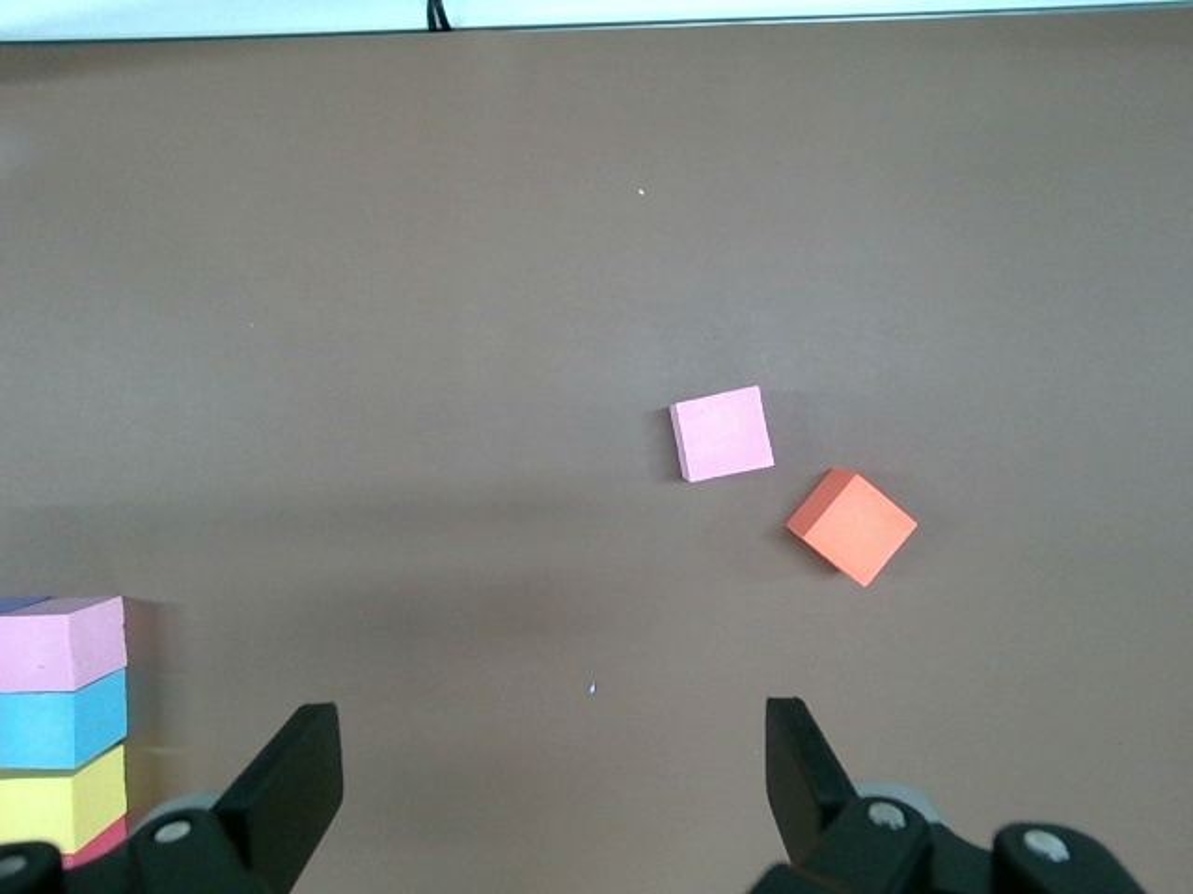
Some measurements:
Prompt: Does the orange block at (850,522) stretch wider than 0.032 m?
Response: Yep.

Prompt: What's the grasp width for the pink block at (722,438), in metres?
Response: The real-world width of the pink block at (722,438) is close to 0.065 m.

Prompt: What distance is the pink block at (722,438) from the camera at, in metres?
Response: The pink block at (722,438) appears at a camera distance of 0.531 m.

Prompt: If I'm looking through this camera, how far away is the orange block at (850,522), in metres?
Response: The photo places the orange block at (850,522) at a depth of 0.529 m.

